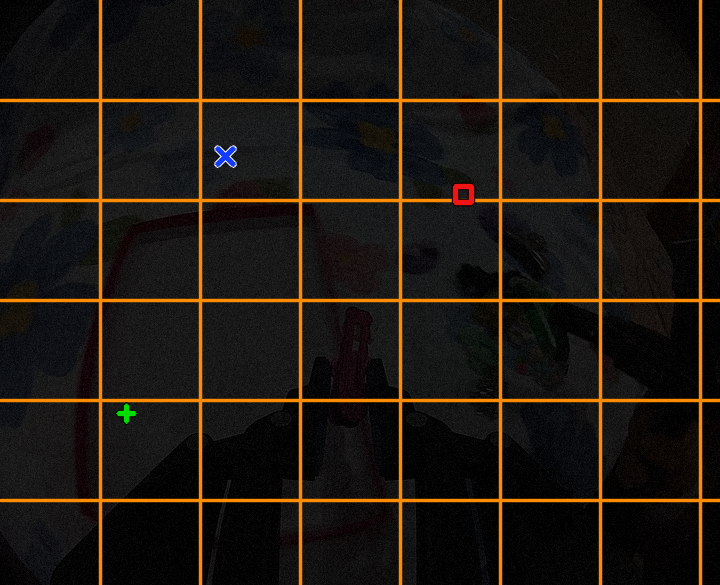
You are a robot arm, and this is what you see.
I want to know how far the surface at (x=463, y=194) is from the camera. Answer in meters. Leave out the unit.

0.417

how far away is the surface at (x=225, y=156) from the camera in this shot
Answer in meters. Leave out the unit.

0.324

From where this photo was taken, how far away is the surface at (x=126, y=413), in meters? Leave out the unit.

0.147

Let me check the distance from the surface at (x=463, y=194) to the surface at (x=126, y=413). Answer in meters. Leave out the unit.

0.524

